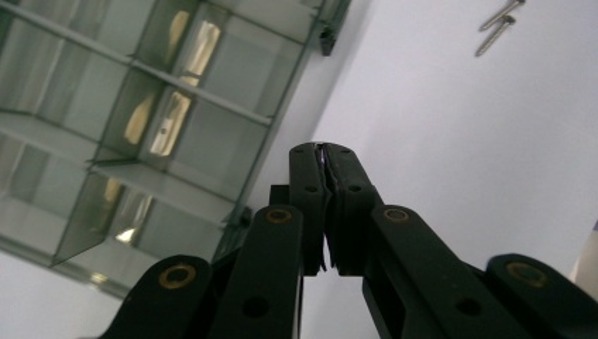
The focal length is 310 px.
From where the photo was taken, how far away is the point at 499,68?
0.17 m

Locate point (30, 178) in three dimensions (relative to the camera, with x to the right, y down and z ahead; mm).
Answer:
(-150, 5, 169)

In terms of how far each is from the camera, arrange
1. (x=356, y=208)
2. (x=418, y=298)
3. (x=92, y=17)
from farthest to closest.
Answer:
1. (x=92, y=17)
2. (x=356, y=208)
3. (x=418, y=298)

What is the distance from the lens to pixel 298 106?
168 mm

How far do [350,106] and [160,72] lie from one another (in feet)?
0.32

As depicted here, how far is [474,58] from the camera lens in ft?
0.55

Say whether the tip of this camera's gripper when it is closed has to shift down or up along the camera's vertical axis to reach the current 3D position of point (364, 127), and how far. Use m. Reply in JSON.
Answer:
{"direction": "up", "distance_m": 0.025}

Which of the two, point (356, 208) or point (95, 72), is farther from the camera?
point (95, 72)

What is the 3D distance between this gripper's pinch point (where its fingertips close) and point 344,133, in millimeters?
64

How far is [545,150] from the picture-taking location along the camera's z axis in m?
0.17

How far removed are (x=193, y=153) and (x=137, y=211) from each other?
46 millimetres

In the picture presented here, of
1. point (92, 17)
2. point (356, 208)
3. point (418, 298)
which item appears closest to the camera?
point (418, 298)

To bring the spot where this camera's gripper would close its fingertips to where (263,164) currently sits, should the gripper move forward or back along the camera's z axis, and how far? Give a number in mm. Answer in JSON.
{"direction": "forward", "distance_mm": 59}

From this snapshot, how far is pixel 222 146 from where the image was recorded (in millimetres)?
170

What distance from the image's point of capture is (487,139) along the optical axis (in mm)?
171

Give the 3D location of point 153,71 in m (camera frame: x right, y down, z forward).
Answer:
(-0.061, -0.041, 0.128)

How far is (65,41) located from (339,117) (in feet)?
0.50

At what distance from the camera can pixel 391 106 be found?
16.9 cm

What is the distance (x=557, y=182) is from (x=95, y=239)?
25.5cm

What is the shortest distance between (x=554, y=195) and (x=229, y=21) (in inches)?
8.13

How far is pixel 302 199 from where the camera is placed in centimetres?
7.7

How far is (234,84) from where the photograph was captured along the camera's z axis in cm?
16.7

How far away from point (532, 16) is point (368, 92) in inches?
3.87

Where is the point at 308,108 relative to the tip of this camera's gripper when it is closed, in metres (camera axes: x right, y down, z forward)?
(-0.005, -0.036, 0.057)

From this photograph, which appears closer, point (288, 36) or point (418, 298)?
point (418, 298)

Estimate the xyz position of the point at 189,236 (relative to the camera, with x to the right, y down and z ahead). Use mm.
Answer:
(-62, 38, 173)

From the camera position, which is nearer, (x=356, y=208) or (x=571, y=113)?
(x=356, y=208)
